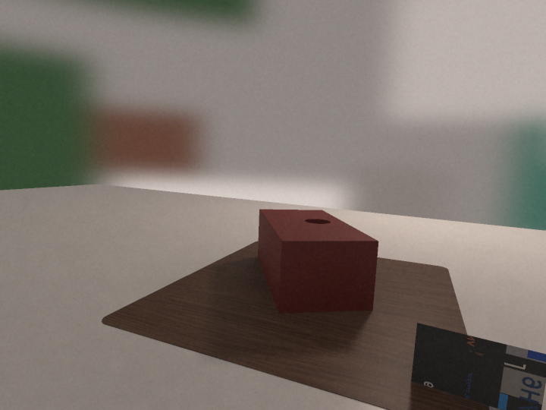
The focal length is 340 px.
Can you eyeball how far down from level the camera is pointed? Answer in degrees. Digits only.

8

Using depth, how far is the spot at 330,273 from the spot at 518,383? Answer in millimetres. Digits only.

141

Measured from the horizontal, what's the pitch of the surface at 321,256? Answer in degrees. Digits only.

90

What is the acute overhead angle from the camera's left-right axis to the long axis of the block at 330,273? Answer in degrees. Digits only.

81

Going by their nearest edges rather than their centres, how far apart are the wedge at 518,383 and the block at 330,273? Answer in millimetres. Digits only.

64

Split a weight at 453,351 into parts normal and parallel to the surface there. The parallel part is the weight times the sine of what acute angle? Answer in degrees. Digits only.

90

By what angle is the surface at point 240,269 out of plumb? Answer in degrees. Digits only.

90

